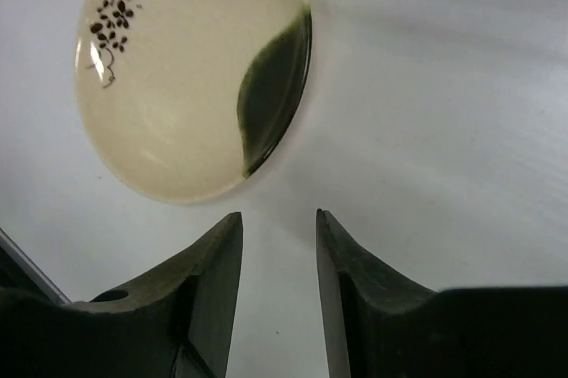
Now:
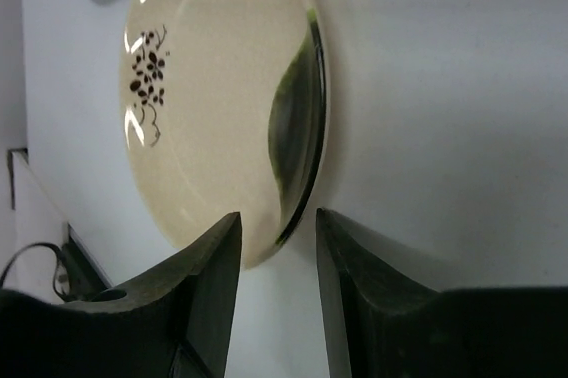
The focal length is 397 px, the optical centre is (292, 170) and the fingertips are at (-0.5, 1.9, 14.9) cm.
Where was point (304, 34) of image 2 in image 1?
[290, 20]
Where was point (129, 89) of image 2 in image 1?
[89, 29]
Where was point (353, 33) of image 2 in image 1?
[328, 29]
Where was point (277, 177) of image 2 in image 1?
[242, 129]
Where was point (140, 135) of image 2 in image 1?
[100, 73]
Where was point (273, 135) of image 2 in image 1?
[244, 95]
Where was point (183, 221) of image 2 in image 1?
[133, 160]
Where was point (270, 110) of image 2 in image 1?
[244, 74]
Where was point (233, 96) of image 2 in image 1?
[210, 57]
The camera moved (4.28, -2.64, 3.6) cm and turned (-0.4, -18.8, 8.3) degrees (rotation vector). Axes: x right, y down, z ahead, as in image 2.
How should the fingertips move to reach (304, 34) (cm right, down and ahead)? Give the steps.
Same point in image 1: (290, 20)
Lens distortion: small
With the camera's turn undone = (290, 20) rotated by (0.4, 18.8, -8.3) degrees = (401, 2)
Parallax in x = 401 - 304 = 97 px
Pixels from centre = 401 - 292 = 109 px
Depth = (focal length × move right - pixels from centre × move ahead) / parallax = (397 × 4.28 - 109 × 3.6) / 97 = (1699.16 - 392.4) / 97 = 1306.76 / 97 = 13.5 cm
Right of the camera = (x - centre x) × depth / focal length = (304 - 292) × 13.5 / 397 = 0.4 cm
Down from the camera = (y - centre y) × depth / focal length = (34 - 170) × 13.5 / 397 = -4.6 cm
From the fingertips = (right, down, depth) - fingertips = (0.4, -4.6, 13.5) - (-0.5, 1.9, 14.9) = (0.9, -6.5, -1.4) cm
Between the fingers? no
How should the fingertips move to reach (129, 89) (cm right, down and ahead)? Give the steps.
Same point in image 1: (89, 29)
Lens distortion: small
With the camera's turn undone = (89, 29) rotated by (0.4, 18.8, -8.3) degrees = (218, 60)
Parallax in x = 218 - 129 = 89 px
Pixels from centre = 218 - 292 = -74 px
Depth = (focal length × move right - pixels from centre × move ahead) / parallax = (397 × 4.28 - (-74) × 3.6) / 89 = (1699.16 - (-266.4)) / 89 = 1965.56 / 89 = 22.1 cm
Right of the camera ≈ -9.2 cm
Down from the camera ≈ -4.6 cm
From the fingertips = (right, down, depth) - fingertips = (-9.2, -4.6, 22.1) - (-0.5, 1.9, 14.9) = (-8.7, -6.5, 7.2) cm
Between the fingers? no
